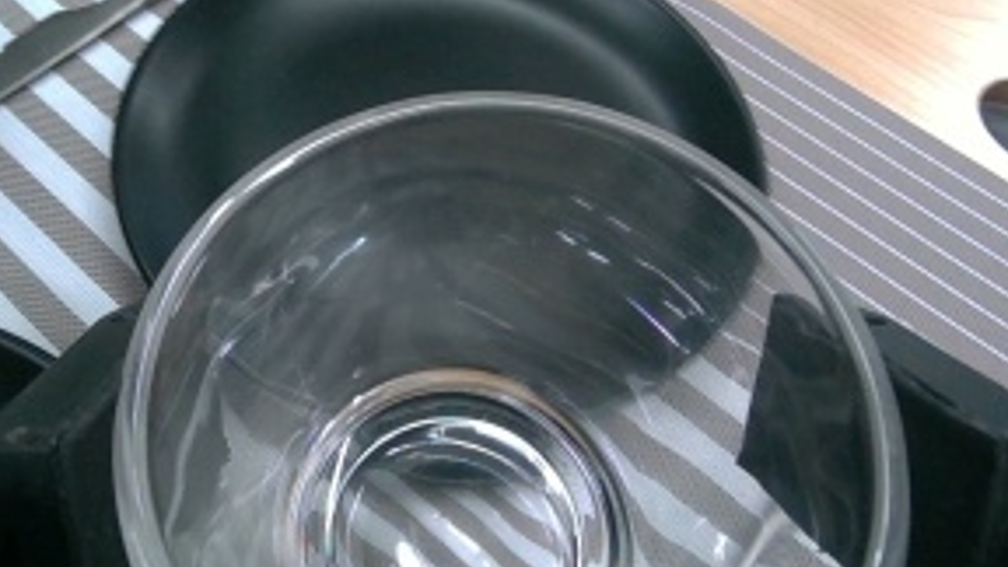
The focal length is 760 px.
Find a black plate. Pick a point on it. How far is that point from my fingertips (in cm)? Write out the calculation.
Where the fingertips would meet: at (475, 336), depth ~ 11.2 cm
Black plate: at (386, 8), depth ~ 29.6 cm
Ahead = object depth - fingertip depth = 29.6 - 11.2 = 18.4 cm
Right of the fingertips ~ -2.0 cm
Down from the fingertips ~ -11.7 cm
Distance = sqrt(ahead**2 + right**2 + down**2) = sqrt(18.4**2 + (-2.0)**2 + (-11.7)**2) = 21.9 cm
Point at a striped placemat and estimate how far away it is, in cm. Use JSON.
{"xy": [943, 250], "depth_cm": 27.4}
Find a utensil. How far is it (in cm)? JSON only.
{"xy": [68, 29], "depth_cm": 29.2}
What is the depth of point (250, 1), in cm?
28.1
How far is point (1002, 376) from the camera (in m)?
0.253
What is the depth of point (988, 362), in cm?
25.5
